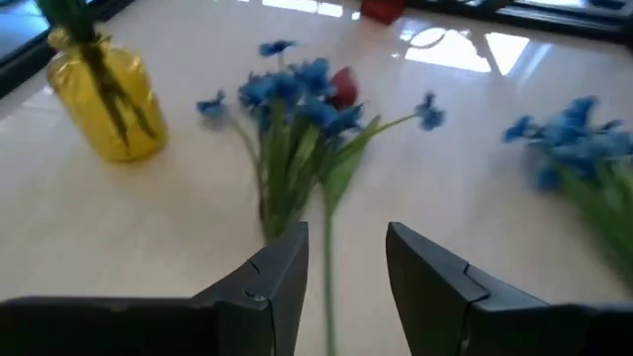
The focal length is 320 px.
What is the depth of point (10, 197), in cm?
23.8
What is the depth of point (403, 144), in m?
0.310
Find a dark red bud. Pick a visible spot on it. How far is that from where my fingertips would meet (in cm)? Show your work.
Where the fingertips would meet: at (349, 237), depth ≈ 11.0 cm
Dark red bud: at (343, 83), depth ≈ 29.5 cm
Forward = object depth - fingertip depth = 29.5 - 11.0 = 18.5 cm
Right of the fingertips ≈ 1.2 cm
Down from the fingertips ≈ -10.9 cm
Total distance = √(forward² + right² + down²) = √(18.5² + 1.2² + (-10.9)²) = 21.5 cm
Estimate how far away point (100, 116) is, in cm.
22.6
